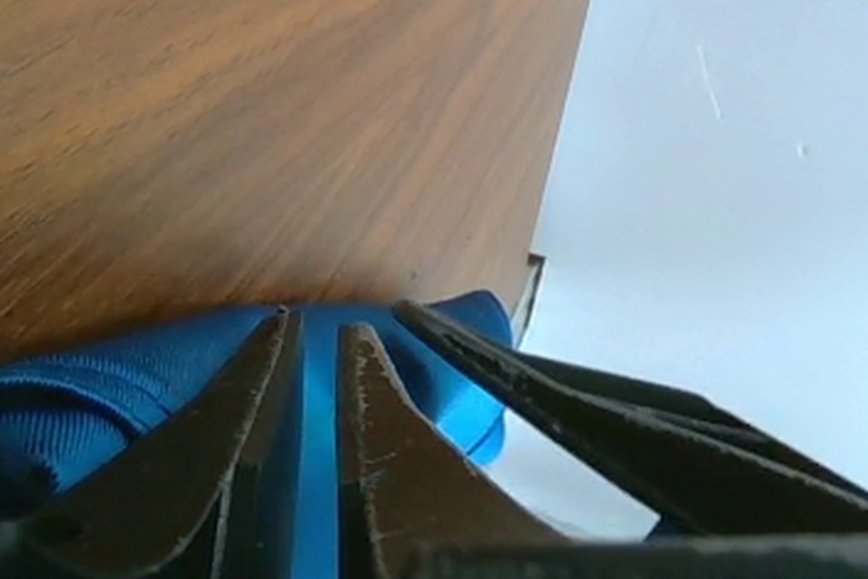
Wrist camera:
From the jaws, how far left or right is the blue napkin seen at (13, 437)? Left by 3.1 centimeters
